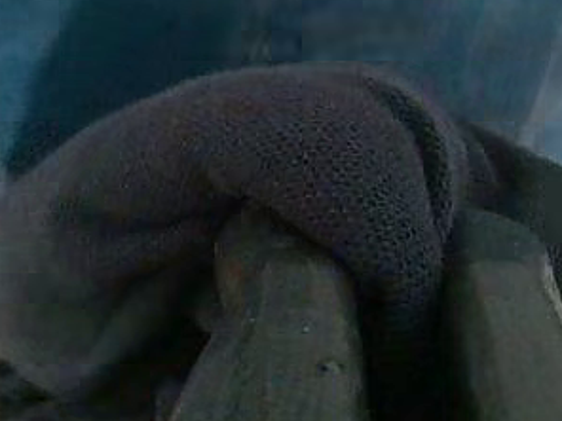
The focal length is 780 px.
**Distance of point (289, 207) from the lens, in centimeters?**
7.7 centimeters

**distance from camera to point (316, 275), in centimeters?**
7.3 centimeters

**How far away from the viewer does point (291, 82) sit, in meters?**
0.084 meters

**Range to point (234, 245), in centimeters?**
8.2 centimeters

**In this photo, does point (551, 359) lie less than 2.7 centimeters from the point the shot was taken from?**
No

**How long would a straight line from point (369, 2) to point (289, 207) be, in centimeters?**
20.2 centimeters

